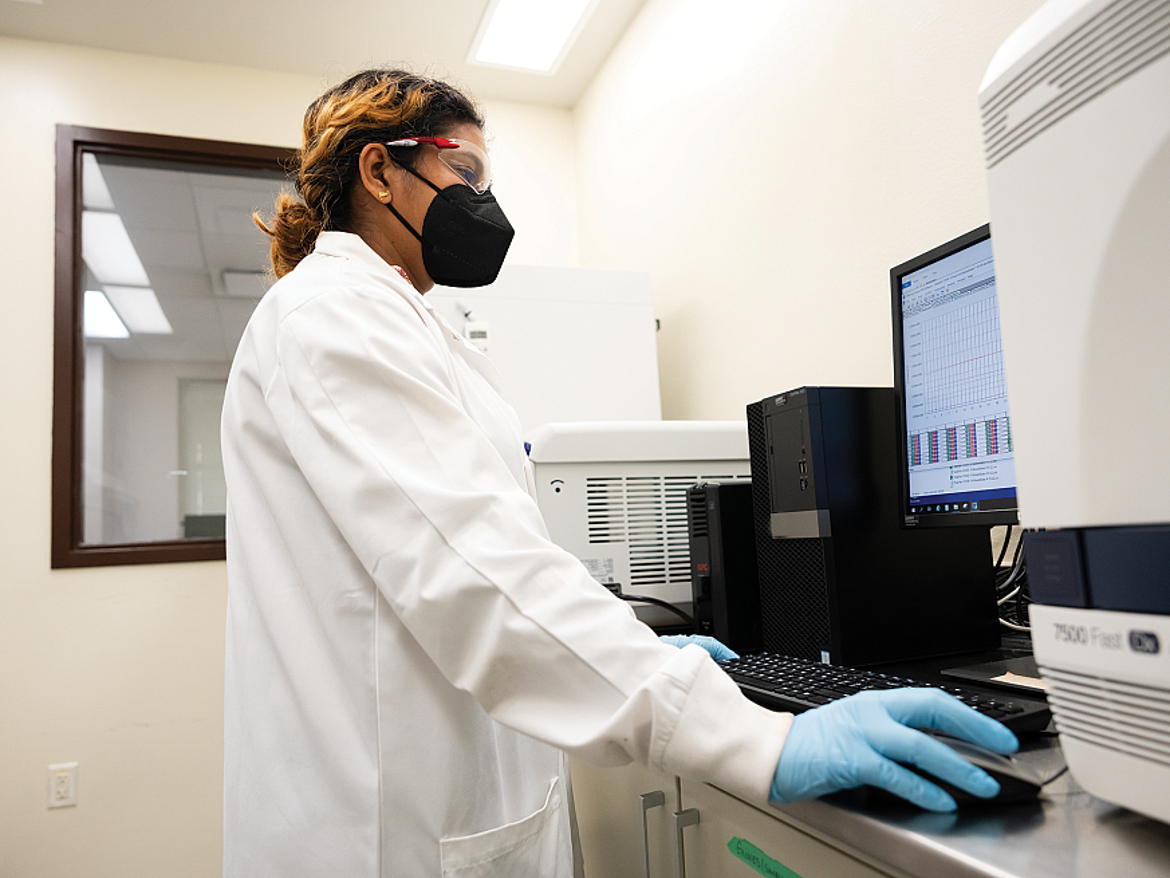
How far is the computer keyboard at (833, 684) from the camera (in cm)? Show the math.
Opposite edges: (727, 673), (1048, 725)
Actual size ≈ 31.1 cm
Apparent size = √((1048 - 727)² + (725 - 673)²) = 325 px
Focal length ≈ 770 px
Depth = focal length × actual size / apparent size = 770 × 31.1 / 325 = 73.7 cm
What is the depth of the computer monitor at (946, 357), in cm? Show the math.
Opposite edges: (948, 241), (962, 526)
Actual size ≈ 31.7 cm
Apparent size = √((962 - 948)² + (526 - 241)²) = 285 px
Depth = focal length × actual size / apparent size = 770 × 31.7 / 285 = 85.6 cm
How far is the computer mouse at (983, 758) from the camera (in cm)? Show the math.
Opposite edges: (921, 732), (1035, 773)
Actual size ≈ 7.7 cm
Apparent size = √((1035 - 921)² + (773 - 732)²) = 121 px
Depth = focal length × actual size / apparent size = 770 × 7.7 / 121 = 49.0 cm
